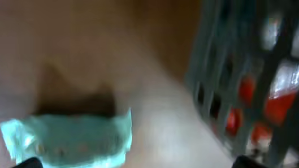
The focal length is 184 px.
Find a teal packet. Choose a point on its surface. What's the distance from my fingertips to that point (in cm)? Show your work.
Where the fingertips would meet: pixel (141, 167), depth ≈ 9.5 cm
Teal packet: pixel (69, 142), depth ≈ 16.9 cm
Forward = object depth - fingertip depth = 16.9 - 9.5 = 7.4 cm
Right of the fingertips ≈ -6.7 cm
Down from the fingertips ≈ 0.3 cm
Distance = sqrt(forward^2 + right^2 + down^2) = sqrt(7.4^2 + (-6.7)^2 + 0.3^2) = 10.0 cm
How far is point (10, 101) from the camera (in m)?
0.17
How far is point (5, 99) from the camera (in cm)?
16.5
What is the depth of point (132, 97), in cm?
20.7
